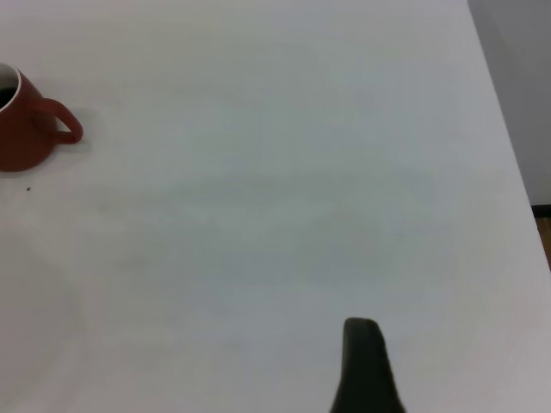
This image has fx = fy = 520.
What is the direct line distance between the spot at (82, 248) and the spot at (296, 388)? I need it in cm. about 25.1 centimetres
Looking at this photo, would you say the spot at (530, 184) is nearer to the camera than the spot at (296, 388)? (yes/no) no
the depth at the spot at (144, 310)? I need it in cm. about 49.5 centimetres
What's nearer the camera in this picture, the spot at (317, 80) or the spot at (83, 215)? the spot at (83, 215)
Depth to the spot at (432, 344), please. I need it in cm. about 47.8 centimetres
